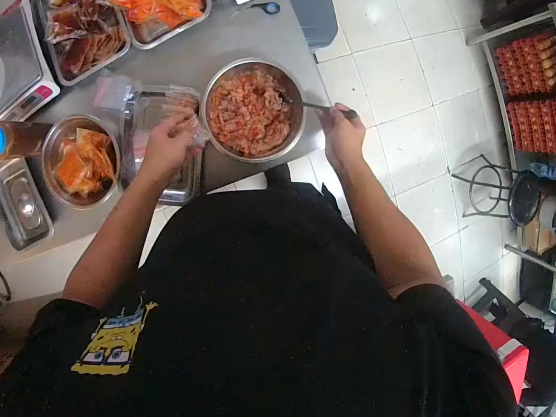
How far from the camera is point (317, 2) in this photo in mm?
997

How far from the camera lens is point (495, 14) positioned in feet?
4.588

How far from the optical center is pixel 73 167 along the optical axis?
628mm

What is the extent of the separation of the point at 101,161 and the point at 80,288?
0.326 meters

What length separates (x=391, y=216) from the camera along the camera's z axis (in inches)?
19.72

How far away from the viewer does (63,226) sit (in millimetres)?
682

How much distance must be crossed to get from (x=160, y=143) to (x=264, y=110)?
241 mm

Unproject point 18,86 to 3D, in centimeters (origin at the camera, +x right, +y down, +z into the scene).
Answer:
(-61.6, -27.2, 53.5)

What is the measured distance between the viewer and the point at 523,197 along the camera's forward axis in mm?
1257

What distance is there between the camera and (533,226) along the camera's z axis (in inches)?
59.76

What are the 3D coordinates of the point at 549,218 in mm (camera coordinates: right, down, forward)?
(1652, 124, 1423)

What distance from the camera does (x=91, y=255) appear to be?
425 millimetres

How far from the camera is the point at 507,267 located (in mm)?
1890

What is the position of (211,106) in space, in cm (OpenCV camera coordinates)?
(-13.8, -21.3, 63.7)

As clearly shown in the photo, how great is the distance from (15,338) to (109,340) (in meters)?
1.788
